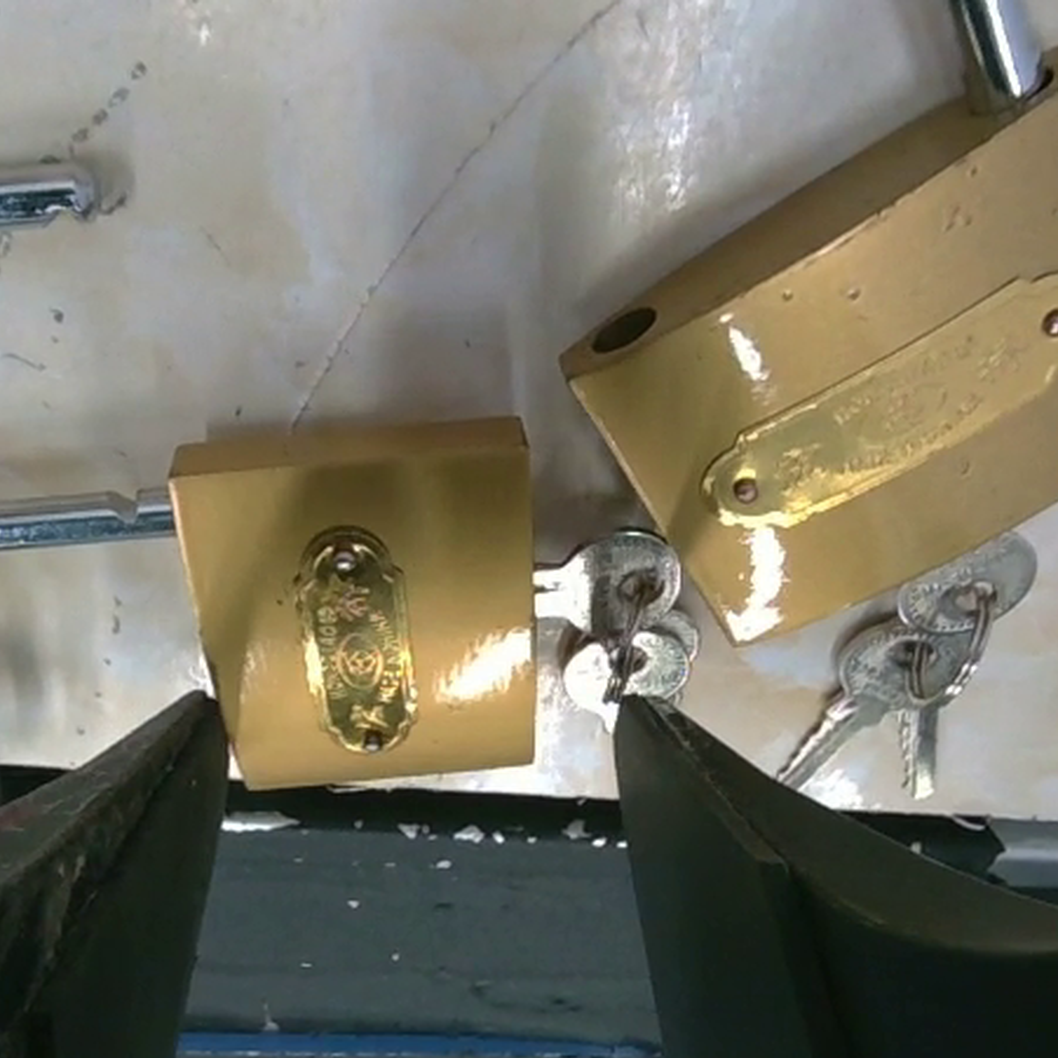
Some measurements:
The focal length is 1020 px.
the gold padlock at (355, 529) how wide
Options: 3.7 inches | 2.5 inches | 5.6 inches | 1.6 inches
Answer: 1.6 inches
Depth reading at the gold padlock at (355, 529)?
Options: 4.9 inches | 7.0 inches | 2.3 inches | 3.4 inches
Answer: 4.9 inches
Estimate the distance between the camera and the brass padlock at (899, 362).
Options: 9.8 inches | 20.7 inches | 4.7 inches | 43.6 inches
Answer: 4.7 inches
